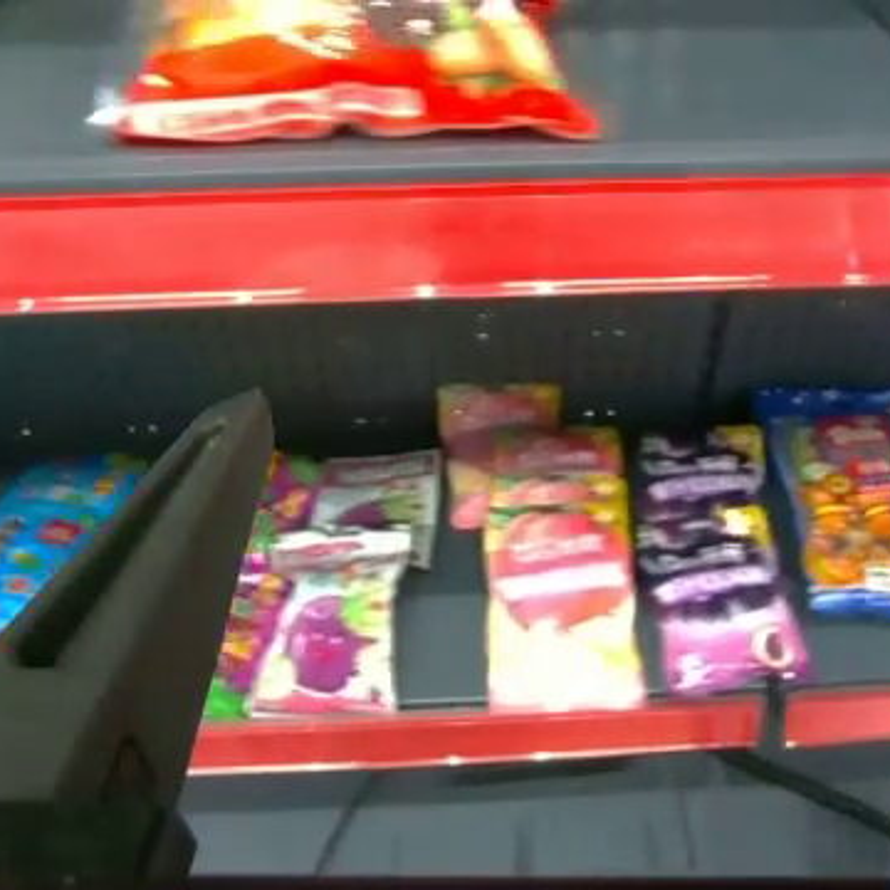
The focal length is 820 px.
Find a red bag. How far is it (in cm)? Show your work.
Pixel: (268, 70)
Edges: (142, 71), (557, 71)
Size in pixels = 557 − 142 = 415 px
Actual size ≈ 15.4 cm
Depth = focal length × actual size / size in pixels = 820 × 15.4 / 415 = 30.4 cm
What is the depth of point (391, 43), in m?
0.290
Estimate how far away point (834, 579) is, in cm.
62.6
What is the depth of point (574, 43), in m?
0.380
